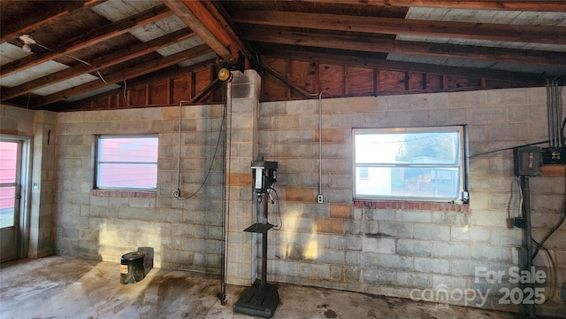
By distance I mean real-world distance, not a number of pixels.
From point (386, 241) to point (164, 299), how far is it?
2.64 m

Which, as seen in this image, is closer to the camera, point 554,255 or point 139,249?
point 554,255

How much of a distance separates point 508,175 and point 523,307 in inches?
54.7

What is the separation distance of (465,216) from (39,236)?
605 cm

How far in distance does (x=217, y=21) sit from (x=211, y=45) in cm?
33

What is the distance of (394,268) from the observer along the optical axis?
9.15 feet

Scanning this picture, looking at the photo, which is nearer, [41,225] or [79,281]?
[79,281]

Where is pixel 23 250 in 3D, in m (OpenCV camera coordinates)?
(-4.11, 1.43, 3.72)

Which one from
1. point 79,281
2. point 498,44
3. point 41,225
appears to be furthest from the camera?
point 41,225

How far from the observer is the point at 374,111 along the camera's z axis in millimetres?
2900

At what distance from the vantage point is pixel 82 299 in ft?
8.58

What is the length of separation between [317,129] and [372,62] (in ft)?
3.60

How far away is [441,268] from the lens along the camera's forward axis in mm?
2678

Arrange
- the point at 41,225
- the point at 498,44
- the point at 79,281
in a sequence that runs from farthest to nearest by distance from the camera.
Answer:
1. the point at 41,225
2. the point at 79,281
3. the point at 498,44

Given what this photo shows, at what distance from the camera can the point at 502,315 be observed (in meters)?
2.45

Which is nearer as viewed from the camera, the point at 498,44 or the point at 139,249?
the point at 498,44

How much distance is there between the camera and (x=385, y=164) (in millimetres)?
2914

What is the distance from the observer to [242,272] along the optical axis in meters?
2.96

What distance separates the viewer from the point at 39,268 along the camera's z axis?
3.37 metres

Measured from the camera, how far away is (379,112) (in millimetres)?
2889

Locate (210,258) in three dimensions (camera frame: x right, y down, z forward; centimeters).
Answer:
(-100, 137, 327)

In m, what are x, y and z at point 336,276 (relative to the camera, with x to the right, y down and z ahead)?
(0.66, 1.44, 2.91)

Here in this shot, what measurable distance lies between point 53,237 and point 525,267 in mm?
6473
